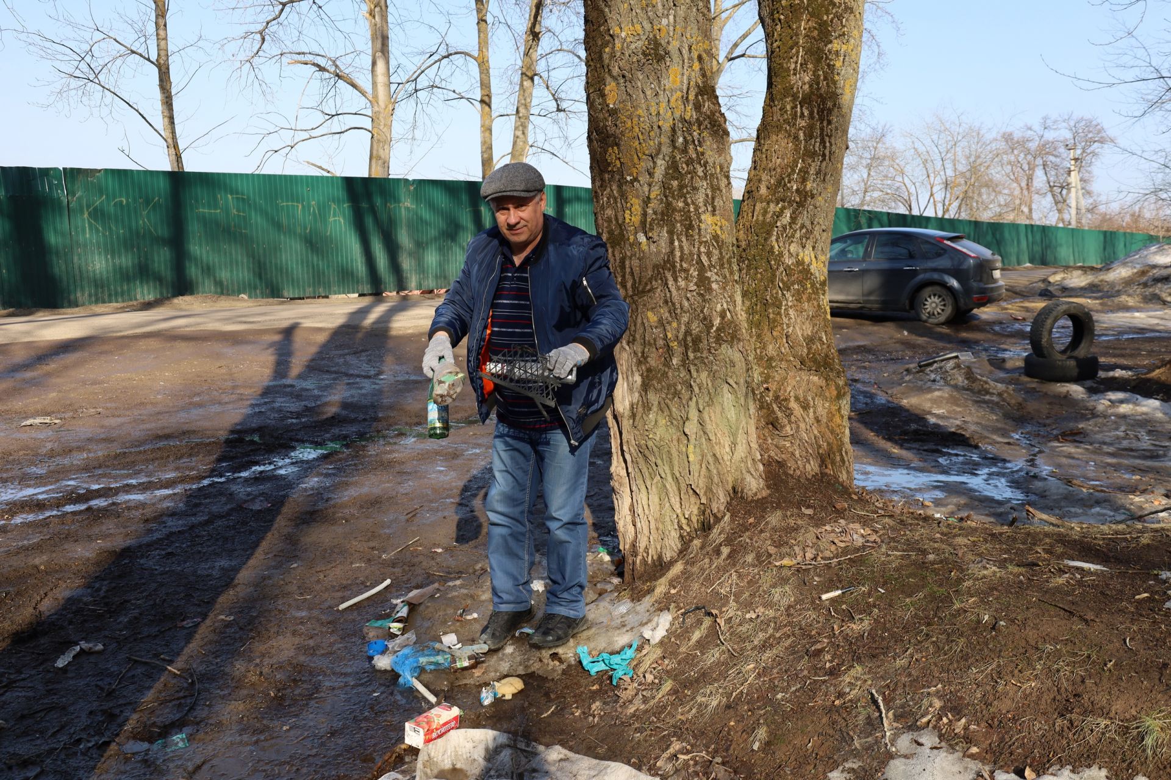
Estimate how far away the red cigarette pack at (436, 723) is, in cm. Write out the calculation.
Endpoints: (404, 741), (461, 711)
Real size ≈ 21.5 cm
Size in the image = √((461 - 404)² + (741 - 711)²) = 64 px
Focal length ≈ 930 px
Depth = focal length · real size / size in the image = 930 · 21.5 / 64 = 312.4 cm
